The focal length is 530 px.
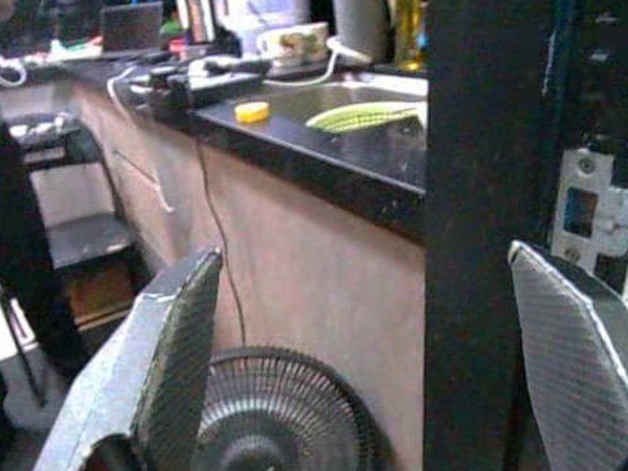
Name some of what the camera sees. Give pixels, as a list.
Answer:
- kitchen counter (371, 156)

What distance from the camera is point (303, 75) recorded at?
1.03m

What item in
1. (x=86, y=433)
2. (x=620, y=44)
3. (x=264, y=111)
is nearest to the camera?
(x=86, y=433)

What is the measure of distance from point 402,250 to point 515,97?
0.24m

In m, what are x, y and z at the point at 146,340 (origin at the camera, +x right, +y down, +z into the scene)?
(-0.025, 0.016, 0.077)

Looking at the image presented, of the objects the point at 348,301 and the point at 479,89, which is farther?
the point at 348,301

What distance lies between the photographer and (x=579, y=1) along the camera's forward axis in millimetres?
226

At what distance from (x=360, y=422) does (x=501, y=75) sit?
1.588 ft

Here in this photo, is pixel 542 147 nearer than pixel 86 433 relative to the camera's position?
No

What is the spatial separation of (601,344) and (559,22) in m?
0.20

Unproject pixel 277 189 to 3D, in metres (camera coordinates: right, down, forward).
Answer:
(-0.048, -0.059, 0.679)

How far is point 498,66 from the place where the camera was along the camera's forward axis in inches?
10.32

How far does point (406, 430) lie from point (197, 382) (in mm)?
551

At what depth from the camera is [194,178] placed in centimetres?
88.8

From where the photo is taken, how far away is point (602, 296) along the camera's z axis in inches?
3.22

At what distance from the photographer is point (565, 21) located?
0.762ft

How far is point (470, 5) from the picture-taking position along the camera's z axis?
10.47 inches

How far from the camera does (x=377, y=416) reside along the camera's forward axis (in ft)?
2.04
